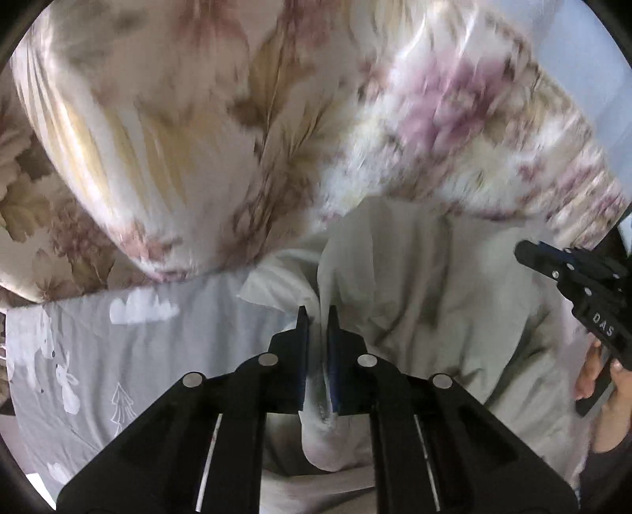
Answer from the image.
Compute the depth of the grey bedsheet seen at (158,347) in camera coordinates. Answer in a sentence. If something is missing from the image, reply "None".
=> The z-distance from the camera to the grey bedsheet seen at (158,347) is 16.2 cm.
What's the spatial distance between the floral quilt seen at (276,118) and point (471,339)? Answer in a sentence. If something is missing from the image, reply "None".
=> The segment joining the floral quilt seen at (276,118) and point (471,339) has a length of 22.7 cm.
